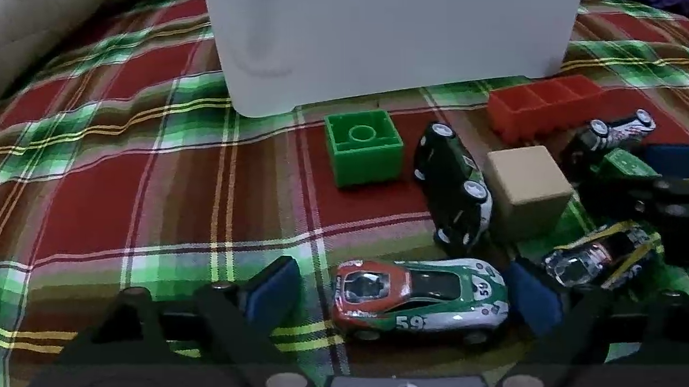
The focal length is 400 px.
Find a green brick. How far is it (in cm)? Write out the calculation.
Pixel: (362, 147)
Edge pixels: (328, 153), (403, 142)
Span in pixels = √((403 - 328)² + (153 - 142)²) = 76 px
Actual span ≈ 3.3 cm
Depth = focal length × actual span / span in pixels = 400 × 3.3 / 76 = 17.4 cm
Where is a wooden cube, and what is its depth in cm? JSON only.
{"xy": [530, 189], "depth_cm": 15.1}
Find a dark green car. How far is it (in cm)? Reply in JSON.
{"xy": [455, 189], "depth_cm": 15.3}
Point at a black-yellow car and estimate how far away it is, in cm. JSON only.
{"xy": [600, 258], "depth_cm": 14.0}
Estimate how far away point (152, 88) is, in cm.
26.4
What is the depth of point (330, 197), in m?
0.18
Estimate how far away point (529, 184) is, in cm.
15.2
